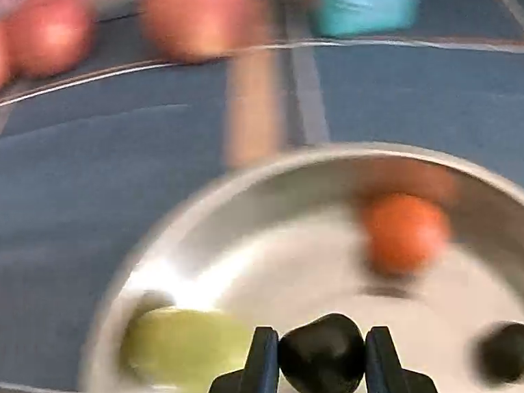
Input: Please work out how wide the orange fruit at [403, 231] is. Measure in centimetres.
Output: 3.7 cm
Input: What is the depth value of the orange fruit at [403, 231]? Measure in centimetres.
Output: 17.7 cm
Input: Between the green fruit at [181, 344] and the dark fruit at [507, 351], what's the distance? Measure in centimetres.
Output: 13.3 cm
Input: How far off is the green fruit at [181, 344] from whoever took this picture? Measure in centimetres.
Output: 14.6 cm
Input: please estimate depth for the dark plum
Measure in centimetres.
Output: 11.4 cm
